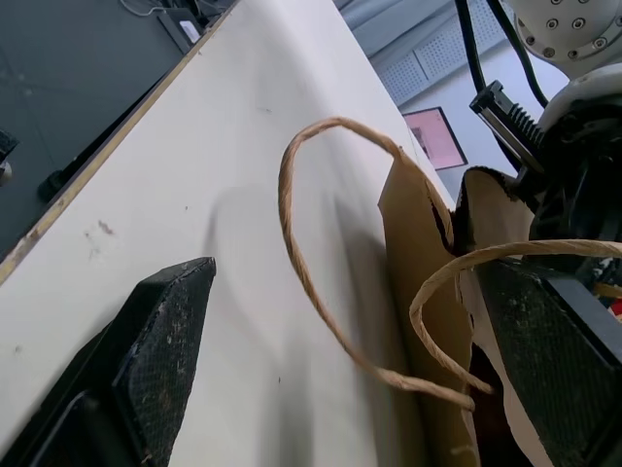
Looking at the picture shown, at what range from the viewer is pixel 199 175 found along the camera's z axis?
145 millimetres

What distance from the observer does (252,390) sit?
123 millimetres

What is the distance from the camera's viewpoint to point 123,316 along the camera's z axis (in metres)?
0.067

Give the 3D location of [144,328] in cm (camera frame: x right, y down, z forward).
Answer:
(-2.7, 1.6, 6.4)

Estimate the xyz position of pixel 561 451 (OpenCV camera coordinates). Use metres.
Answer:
(0.046, 0.040, 0.069)

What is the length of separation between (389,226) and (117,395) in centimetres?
22.6

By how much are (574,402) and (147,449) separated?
73 mm

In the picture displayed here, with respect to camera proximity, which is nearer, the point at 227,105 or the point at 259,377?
the point at 259,377

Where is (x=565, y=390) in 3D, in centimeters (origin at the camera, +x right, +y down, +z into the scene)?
(4.6, 2.8, 6.8)

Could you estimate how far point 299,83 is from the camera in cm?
31.0

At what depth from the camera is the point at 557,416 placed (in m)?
0.070

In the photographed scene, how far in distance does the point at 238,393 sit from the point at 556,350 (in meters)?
0.086

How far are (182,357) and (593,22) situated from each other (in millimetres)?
249

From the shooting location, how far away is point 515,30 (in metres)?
0.228

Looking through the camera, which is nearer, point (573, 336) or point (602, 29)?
point (573, 336)

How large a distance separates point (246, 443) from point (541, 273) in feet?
0.297

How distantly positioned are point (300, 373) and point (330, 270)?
0.230 feet

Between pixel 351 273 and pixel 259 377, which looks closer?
pixel 259 377

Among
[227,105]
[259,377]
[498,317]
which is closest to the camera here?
[498,317]

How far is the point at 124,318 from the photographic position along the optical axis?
0.219 ft

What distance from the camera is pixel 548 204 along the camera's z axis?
0.487ft

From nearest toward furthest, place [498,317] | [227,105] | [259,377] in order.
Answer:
1. [498,317]
2. [259,377]
3. [227,105]

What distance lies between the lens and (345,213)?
0.266 metres
